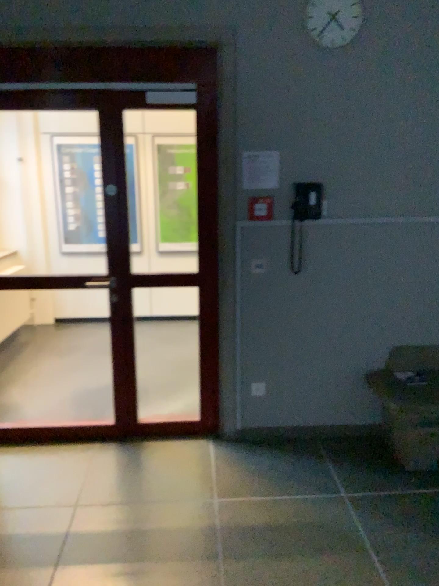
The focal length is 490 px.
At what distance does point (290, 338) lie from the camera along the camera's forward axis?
313 centimetres

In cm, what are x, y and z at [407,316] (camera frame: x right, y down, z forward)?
(119, 19, 312)

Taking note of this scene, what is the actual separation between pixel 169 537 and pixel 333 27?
278 cm

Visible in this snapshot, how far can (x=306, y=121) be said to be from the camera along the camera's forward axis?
2.84m

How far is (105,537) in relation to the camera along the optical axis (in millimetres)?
2320

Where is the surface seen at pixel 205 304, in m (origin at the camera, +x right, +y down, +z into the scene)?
(-0.08, 0.11, 3.10)

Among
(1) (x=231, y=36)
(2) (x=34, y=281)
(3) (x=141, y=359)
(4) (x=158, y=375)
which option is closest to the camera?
(1) (x=231, y=36)

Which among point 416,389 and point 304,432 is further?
point 304,432

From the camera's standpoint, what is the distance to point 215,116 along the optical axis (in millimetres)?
2859

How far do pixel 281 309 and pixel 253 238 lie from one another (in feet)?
1.57

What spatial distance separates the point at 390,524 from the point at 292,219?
5.58 feet

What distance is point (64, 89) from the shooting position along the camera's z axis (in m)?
2.77

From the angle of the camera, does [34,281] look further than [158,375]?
No

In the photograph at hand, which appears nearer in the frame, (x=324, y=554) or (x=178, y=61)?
(x=324, y=554)

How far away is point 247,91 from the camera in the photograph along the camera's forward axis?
9.16ft

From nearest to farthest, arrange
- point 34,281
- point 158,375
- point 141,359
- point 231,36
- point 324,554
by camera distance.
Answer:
point 324,554, point 231,36, point 34,281, point 158,375, point 141,359

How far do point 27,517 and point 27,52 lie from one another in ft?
8.12

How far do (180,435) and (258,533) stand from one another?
3.34 ft

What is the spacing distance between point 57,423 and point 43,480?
50 cm

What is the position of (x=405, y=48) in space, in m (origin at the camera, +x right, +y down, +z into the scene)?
(1.05, -1.34, 2.77)

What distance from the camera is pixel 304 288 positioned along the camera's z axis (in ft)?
10.0

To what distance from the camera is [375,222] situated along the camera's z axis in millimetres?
2984

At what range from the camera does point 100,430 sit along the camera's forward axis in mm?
3164
